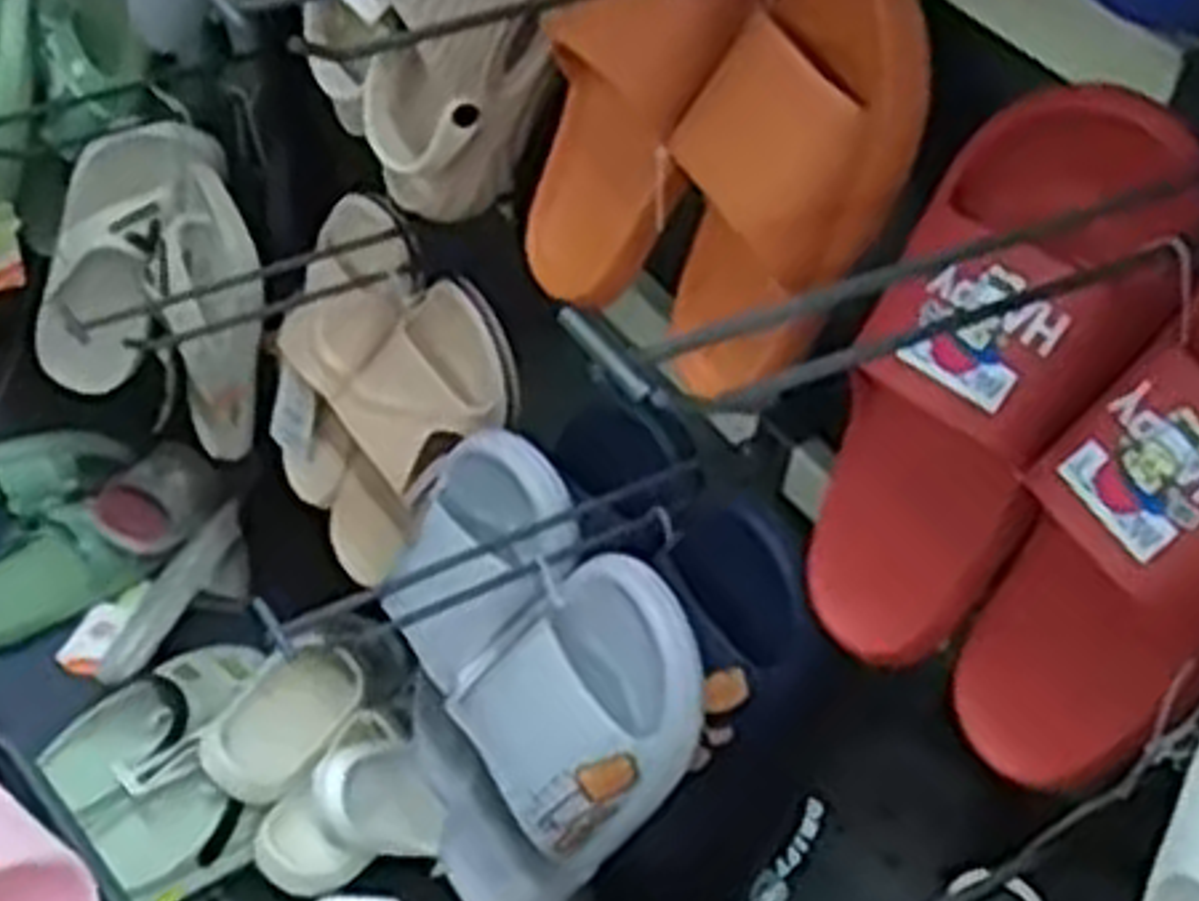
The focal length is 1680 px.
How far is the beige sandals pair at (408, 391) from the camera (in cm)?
125.0
